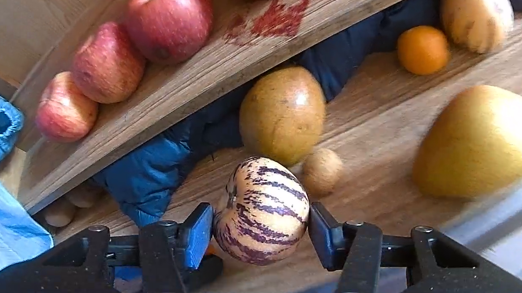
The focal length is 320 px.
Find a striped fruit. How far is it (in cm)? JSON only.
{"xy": [262, 209], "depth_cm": 12.1}
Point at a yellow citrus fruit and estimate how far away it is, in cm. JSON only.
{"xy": [422, 45], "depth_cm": 17.5}
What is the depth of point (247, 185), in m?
0.129
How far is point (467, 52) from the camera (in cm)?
18.2
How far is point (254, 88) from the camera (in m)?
0.197
